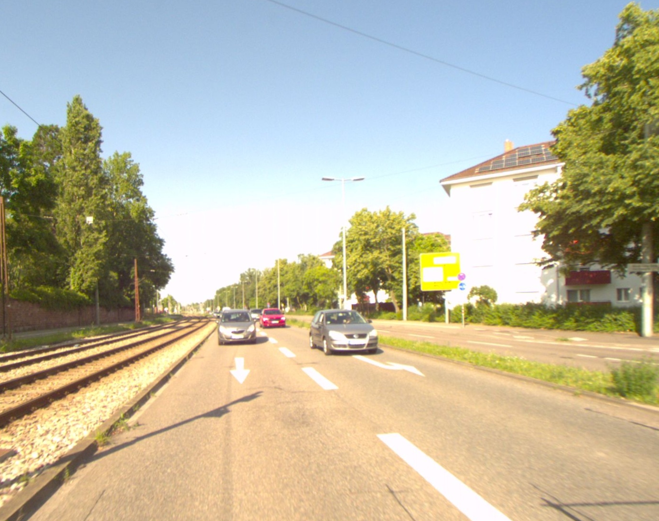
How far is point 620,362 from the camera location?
44.3 ft

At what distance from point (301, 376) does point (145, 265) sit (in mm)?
66724

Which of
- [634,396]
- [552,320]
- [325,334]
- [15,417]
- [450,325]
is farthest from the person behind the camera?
[450,325]

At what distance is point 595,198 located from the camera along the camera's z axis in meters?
20.7

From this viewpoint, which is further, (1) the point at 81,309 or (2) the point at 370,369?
(1) the point at 81,309

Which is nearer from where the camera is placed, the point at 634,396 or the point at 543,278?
the point at 634,396

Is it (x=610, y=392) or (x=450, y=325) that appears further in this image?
(x=450, y=325)

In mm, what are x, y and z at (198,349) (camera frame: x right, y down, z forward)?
(-5506, 3669, 17019)

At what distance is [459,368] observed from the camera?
11233 millimetres

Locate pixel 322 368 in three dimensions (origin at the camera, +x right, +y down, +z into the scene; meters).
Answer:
(-0.28, 2.93, 11.74)

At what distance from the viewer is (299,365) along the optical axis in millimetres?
12337

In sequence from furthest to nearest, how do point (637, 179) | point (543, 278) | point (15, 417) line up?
1. point (543, 278)
2. point (637, 179)
3. point (15, 417)

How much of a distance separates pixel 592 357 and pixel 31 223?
2858cm

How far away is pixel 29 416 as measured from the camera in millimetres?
5739

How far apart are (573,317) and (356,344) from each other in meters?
16.9

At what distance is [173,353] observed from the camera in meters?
15.4

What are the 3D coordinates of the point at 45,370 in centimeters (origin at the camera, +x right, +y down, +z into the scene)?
(-820, 310, 1086)

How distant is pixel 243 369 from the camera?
38.1 ft

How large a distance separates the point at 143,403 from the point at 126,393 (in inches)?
47.0

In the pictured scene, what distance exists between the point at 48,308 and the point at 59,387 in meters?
27.6

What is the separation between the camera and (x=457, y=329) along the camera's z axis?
2931cm

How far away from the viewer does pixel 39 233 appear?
25.5 m

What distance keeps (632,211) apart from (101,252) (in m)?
40.9
